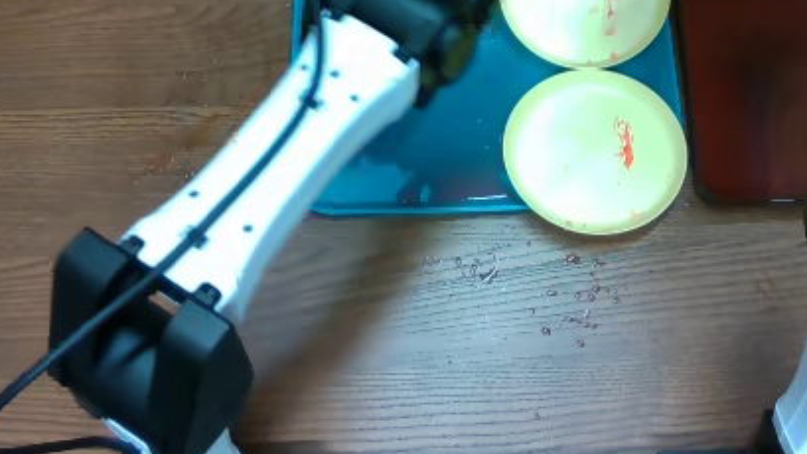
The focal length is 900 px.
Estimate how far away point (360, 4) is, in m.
0.511
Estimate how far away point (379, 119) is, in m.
0.520
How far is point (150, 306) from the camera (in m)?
0.492
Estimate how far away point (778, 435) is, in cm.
68.9
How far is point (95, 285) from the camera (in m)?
0.424
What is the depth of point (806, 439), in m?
0.649
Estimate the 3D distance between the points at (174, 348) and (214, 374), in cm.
2.5
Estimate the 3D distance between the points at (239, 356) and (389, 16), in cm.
19.9
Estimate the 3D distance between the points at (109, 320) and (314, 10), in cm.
27.6
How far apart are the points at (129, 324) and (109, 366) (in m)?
0.023
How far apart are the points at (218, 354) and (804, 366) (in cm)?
44.1
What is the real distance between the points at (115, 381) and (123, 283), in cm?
5.1
